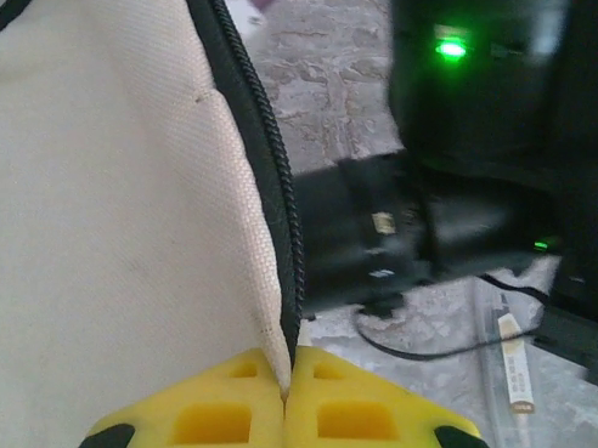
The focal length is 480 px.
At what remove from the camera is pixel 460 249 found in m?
0.170

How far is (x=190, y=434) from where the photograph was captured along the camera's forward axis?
0.071 meters

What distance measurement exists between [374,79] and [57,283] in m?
0.335

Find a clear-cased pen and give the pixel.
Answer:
[512, 362]

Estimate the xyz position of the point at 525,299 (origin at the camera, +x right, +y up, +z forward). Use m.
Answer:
(0.193, -0.064, 0.419)

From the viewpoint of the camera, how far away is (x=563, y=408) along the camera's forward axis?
40.2 centimetres

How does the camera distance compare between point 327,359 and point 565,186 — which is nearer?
point 327,359

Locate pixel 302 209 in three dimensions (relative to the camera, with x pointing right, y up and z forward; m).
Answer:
(0.001, 0.005, 0.172)

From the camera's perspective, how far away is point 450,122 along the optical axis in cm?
13.9

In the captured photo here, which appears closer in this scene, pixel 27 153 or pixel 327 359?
pixel 327 359

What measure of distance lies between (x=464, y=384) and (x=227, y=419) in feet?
1.120

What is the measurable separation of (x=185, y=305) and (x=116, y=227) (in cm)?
4.6

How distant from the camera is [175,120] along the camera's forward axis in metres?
0.092

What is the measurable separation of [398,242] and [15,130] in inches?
7.42

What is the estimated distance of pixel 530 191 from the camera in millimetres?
166

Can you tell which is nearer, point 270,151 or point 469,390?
point 270,151

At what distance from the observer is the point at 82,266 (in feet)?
0.634

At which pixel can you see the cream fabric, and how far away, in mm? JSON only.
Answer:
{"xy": [101, 224], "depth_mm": 189}

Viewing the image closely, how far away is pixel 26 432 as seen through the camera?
0.211 meters
